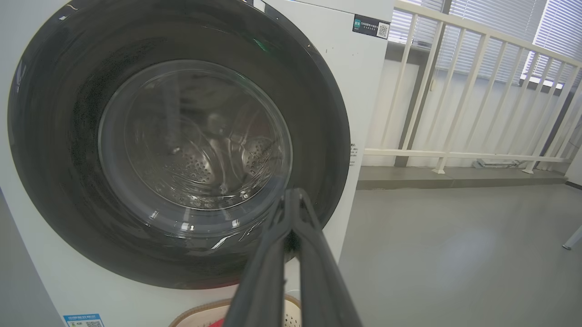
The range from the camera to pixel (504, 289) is 83cm.
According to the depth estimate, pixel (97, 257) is 36cm from the camera.
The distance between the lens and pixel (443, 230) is 116cm.
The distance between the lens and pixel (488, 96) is 147cm.
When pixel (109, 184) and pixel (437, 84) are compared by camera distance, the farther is pixel (437, 84).
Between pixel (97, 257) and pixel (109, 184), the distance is 13cm.
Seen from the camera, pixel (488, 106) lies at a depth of 151cm.
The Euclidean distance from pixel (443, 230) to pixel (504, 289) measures 36cm.
